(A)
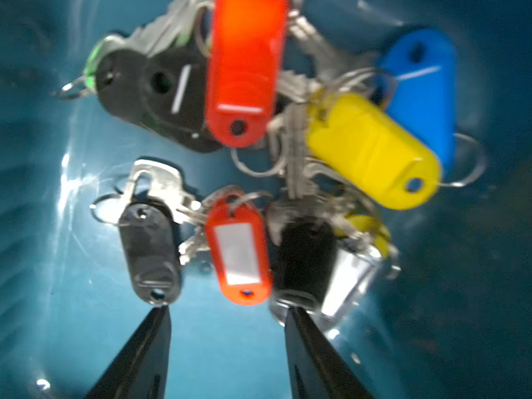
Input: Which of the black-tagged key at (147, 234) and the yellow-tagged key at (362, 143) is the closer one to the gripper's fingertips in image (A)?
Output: black-tagged key
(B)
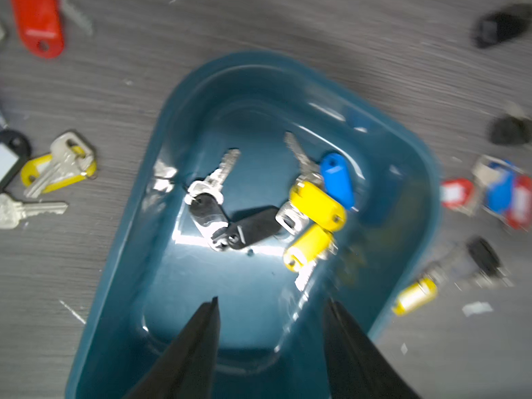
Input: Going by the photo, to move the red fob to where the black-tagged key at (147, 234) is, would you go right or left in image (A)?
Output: left
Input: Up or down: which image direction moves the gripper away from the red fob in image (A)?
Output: down
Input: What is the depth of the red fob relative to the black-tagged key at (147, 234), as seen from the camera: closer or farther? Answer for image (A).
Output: closer
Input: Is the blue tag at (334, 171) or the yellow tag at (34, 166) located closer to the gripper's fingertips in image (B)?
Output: blue tag
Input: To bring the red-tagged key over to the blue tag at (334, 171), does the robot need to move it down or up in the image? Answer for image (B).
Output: down
